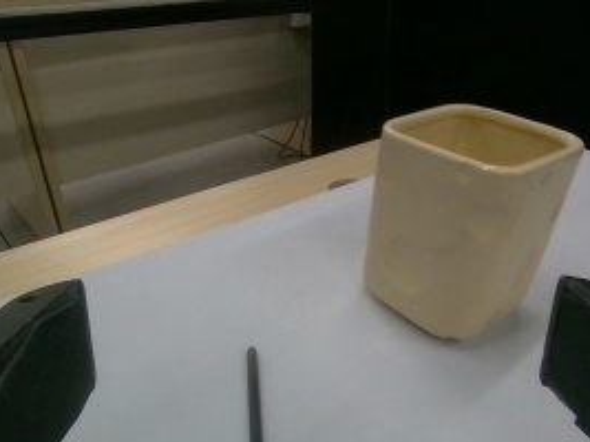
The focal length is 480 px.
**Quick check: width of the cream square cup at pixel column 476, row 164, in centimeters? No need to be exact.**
About 10 centimeters

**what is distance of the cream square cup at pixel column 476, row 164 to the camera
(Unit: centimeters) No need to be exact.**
About 21 centimeters

